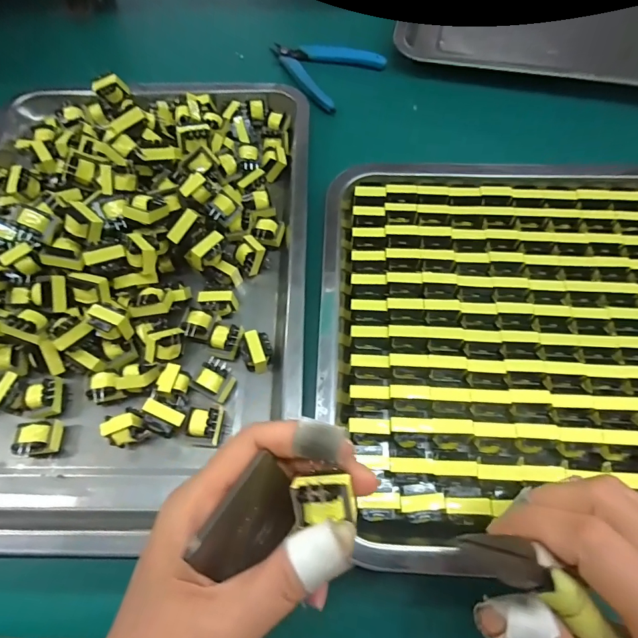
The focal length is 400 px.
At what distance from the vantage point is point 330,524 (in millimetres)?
153

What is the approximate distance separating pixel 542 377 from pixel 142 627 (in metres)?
0.244

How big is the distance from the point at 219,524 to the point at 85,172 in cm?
26.5

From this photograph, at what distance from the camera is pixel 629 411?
0.786 ft

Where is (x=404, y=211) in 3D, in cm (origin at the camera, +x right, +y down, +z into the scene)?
(6.6, -8.2, 30.7)

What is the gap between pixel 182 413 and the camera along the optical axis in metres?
0.251

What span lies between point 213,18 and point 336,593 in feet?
2.798

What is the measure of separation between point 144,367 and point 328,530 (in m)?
0.167

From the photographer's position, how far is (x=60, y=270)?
281 mm

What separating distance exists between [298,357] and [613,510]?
0.567ft

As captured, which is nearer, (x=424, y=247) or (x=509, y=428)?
(x=509, y=428)

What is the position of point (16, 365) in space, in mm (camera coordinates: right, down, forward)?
(-205, 32, 270)

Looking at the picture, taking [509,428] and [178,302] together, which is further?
[178,302]

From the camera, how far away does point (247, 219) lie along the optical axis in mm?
314

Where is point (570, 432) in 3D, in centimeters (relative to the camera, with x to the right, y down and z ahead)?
(14.6, 6.6, 23.2)

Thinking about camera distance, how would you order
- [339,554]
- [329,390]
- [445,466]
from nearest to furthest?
[339,554] → [445,466] → [329,390]

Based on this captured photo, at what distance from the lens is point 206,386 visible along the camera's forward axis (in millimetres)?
257

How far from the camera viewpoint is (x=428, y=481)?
0.738 ft

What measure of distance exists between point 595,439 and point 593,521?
105 mm

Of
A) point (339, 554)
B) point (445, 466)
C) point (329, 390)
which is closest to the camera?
point (339, 554)

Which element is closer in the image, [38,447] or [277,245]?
[38,447]

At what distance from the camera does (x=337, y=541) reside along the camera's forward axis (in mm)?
149

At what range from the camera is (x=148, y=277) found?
0.898 ft
